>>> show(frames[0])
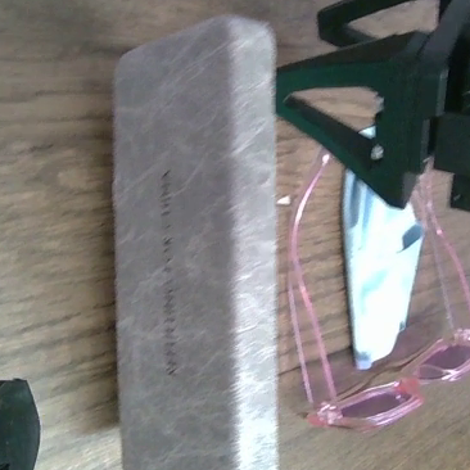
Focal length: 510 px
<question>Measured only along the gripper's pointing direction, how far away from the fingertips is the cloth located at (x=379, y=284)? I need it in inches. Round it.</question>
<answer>8 inches</answer>
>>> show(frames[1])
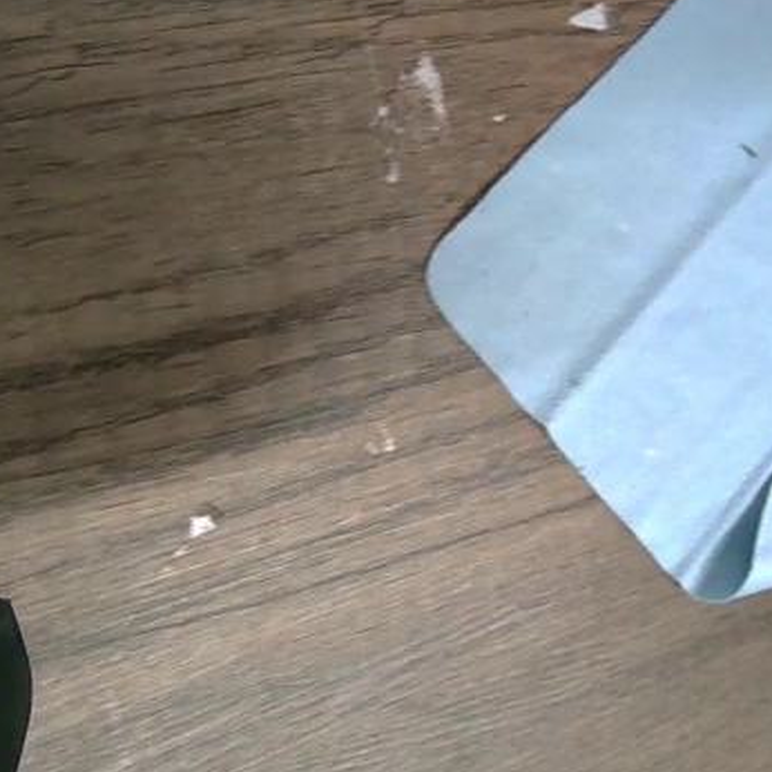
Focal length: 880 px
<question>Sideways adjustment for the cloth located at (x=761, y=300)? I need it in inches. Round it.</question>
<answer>3 inches to the right</answer>
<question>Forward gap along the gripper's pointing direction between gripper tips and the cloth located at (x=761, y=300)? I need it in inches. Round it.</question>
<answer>4 inches</answer>
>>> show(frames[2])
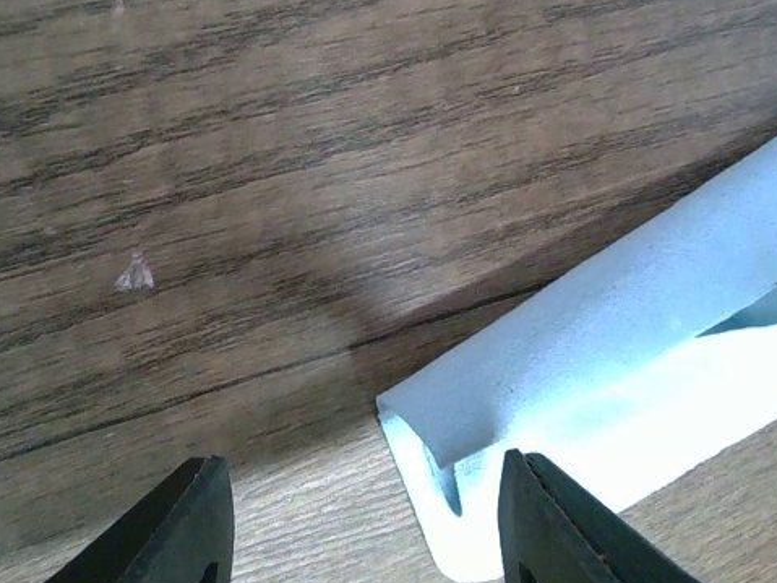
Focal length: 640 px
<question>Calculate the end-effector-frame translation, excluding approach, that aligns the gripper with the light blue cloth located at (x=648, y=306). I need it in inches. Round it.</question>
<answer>2 inches to the right and 1 inch up</answer>
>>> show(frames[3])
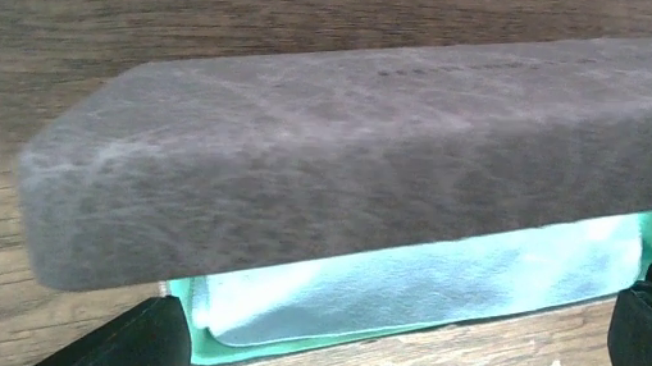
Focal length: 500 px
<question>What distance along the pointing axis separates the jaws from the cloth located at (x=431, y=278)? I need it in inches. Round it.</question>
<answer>2 inches</answer>
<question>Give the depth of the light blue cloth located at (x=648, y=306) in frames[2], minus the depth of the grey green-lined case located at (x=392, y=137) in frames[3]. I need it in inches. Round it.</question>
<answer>2 inches</answer>
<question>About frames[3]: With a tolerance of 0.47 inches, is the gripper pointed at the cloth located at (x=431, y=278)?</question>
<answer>No</answer>
